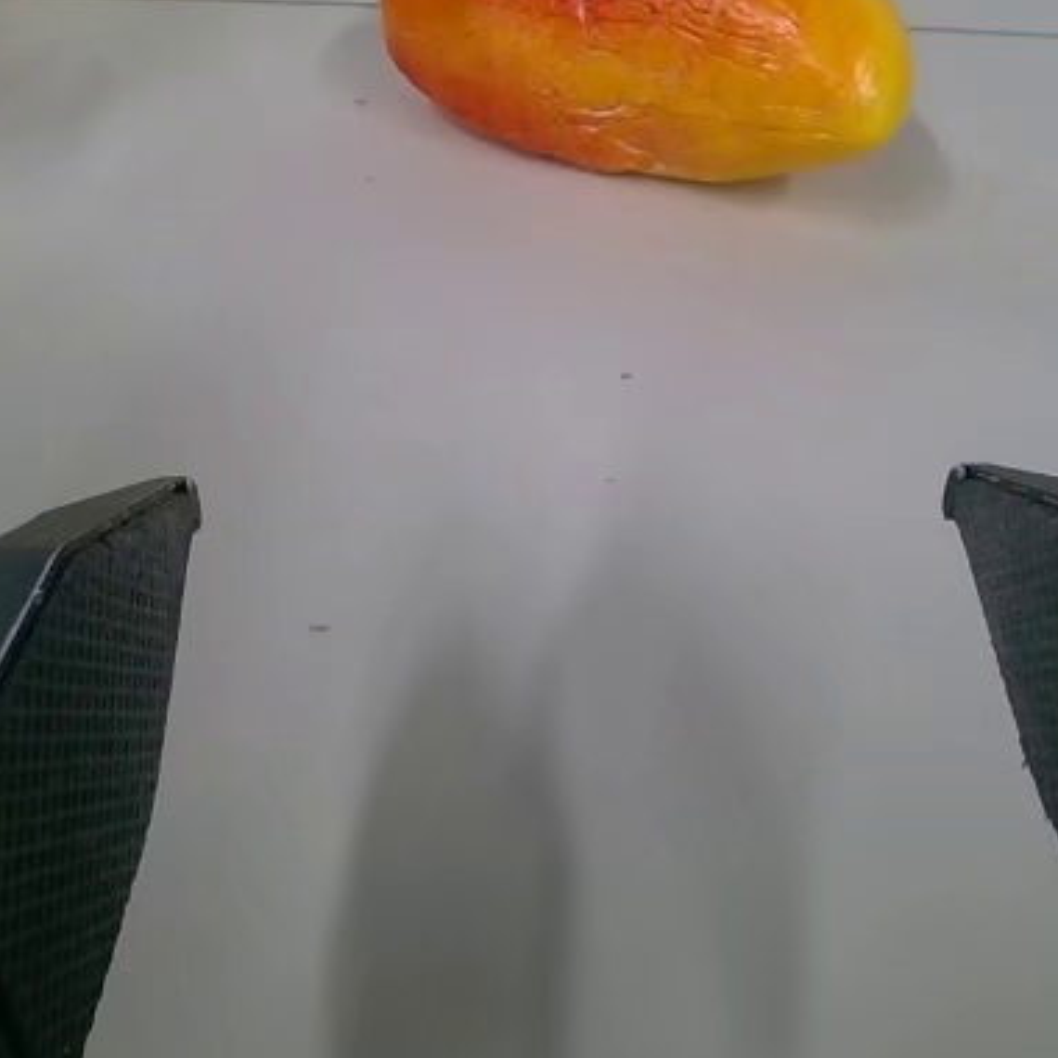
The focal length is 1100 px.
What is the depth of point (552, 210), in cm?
22.4
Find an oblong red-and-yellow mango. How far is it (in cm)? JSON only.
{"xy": [683, 37], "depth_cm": 19.9}
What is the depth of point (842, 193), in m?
0.23
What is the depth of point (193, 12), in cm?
29.5
